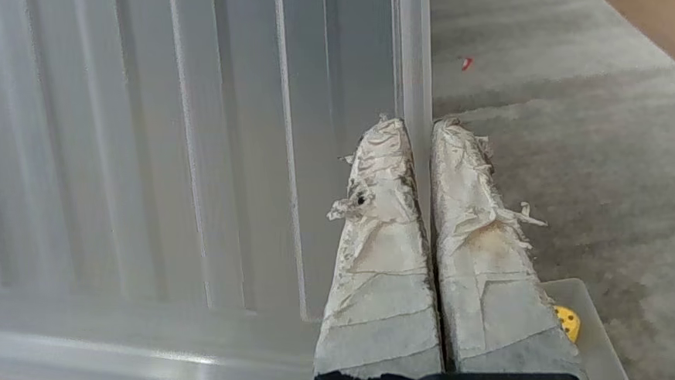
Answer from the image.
Is the spot at (657, 265) more in the foreground than the spot at (547, 14)? Answer yes or no. Yes
So how far away from us is the spot at (656, 369) in this picture? (Unit: millimeters) A rough figure will do. Answer in a sentence. Along the camera's viewing axis, the spot at (656, 369) is 702 mm out.
Any idea how far the spot at (657, 265) is from the spot at (544, 64)? (Unit: millimeters) A rough figure will do. Answer in a sentence. distance from the spot at (657, 265) to the spot at (544, 64) is roughly 636 mm
